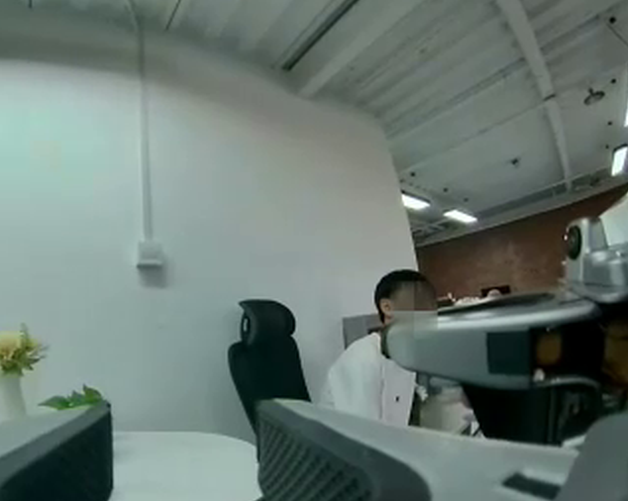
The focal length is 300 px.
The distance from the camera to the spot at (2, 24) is 23.7 inches.
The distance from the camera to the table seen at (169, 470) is 19.4 inches.
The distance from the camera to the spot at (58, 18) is 31.2 inches.
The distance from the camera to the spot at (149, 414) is 31.1 inches.
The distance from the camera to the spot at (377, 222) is 80.2 inches.
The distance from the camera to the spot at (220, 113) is 51.4 inches.
